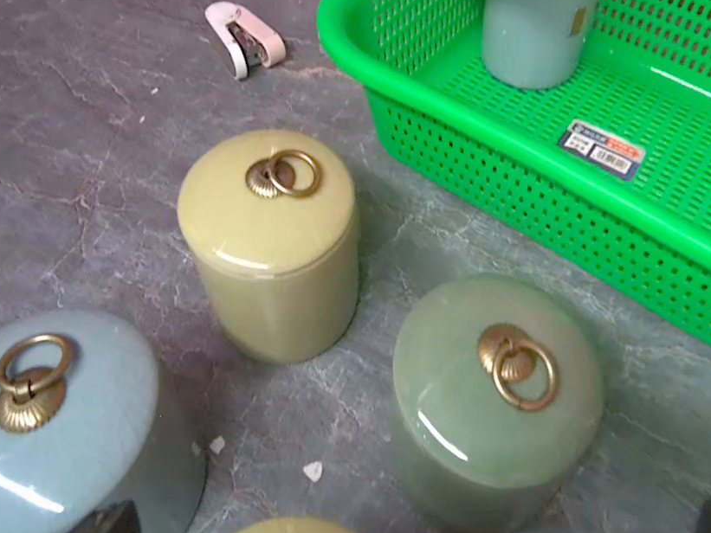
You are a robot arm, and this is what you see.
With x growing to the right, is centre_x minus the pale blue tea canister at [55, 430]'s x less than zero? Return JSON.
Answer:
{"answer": "no"}
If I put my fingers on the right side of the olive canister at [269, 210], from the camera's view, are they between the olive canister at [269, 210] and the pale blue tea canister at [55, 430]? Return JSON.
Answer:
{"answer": "no"}
